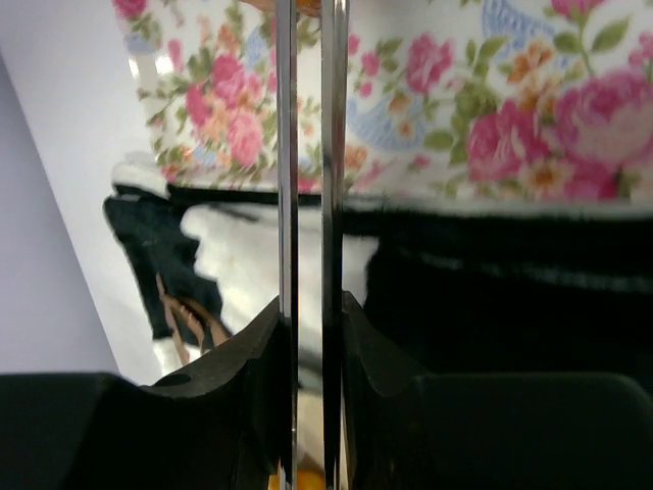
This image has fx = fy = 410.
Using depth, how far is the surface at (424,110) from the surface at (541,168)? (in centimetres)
4.6
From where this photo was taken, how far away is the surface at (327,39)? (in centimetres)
10.2
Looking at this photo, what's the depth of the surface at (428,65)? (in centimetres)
14.1
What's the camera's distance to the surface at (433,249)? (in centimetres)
15.3
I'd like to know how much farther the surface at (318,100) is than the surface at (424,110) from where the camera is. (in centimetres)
3.5
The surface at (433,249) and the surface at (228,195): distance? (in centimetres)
13.5
